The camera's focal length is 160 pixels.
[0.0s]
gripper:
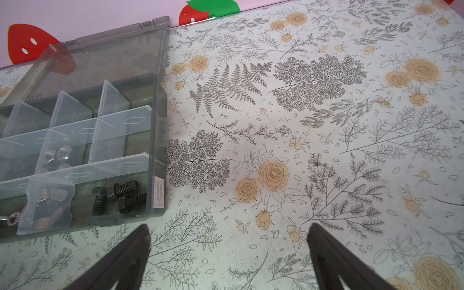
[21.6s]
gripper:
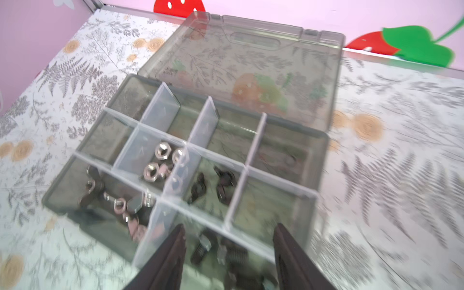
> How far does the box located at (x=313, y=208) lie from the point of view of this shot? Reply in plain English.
About 0.160 meters from the camera.
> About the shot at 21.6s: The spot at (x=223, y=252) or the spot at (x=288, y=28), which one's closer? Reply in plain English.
That's the spot at (x=223, y=252).
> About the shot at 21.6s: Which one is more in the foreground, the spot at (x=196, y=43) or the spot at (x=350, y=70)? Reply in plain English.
The spot at (x=350, y=70).
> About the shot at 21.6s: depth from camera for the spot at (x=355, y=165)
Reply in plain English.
Around 0.213 meters.
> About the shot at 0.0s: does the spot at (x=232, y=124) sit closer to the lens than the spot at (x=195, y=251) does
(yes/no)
No.
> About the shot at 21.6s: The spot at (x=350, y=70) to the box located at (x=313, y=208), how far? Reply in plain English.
Roughly 0.227 meters.
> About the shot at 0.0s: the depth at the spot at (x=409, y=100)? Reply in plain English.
Close to 0.235 meters.
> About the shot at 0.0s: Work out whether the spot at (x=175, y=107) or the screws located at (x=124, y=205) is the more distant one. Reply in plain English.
The spot at (x=175, y=107), I'd say.
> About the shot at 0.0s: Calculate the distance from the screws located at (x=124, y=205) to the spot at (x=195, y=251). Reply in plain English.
Just about 0.105 meters.
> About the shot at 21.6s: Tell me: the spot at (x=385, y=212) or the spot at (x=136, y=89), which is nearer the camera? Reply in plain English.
The spot at (x=385, y=212), it seems.
